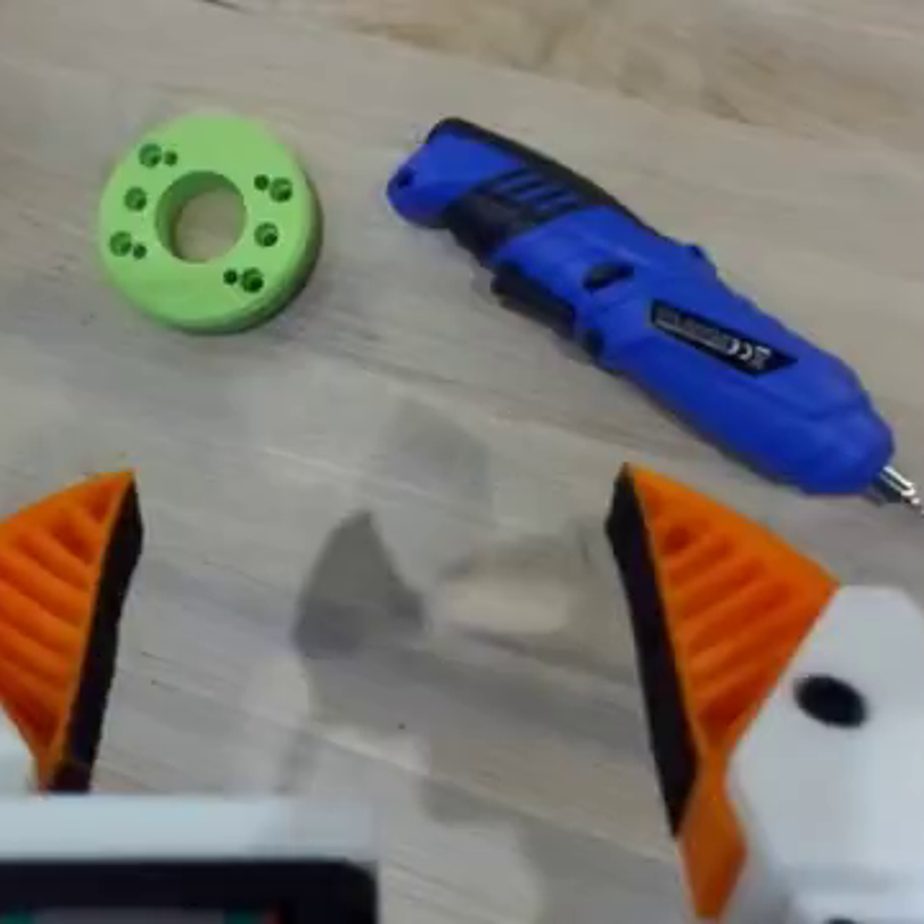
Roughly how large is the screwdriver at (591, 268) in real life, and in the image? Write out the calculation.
Real span ≈ 22.0 cm
Edge pixels: (417, 153), (907, 478)
Apparent span = √((907 − 417)² + (478 − 153)²) = 588 px
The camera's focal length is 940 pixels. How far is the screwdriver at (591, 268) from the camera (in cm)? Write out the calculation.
Depth = focal length × real span / apparent span = 940 × 22.0 / 588 = 35.2 cm
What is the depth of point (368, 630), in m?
0.37
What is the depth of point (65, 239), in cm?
40.7
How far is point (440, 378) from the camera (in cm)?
37.9
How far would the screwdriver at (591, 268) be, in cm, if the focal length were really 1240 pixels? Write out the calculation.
Depth = focal length × real span / apparent span = 1240 × 22.0 / 588 = 46.4 cm
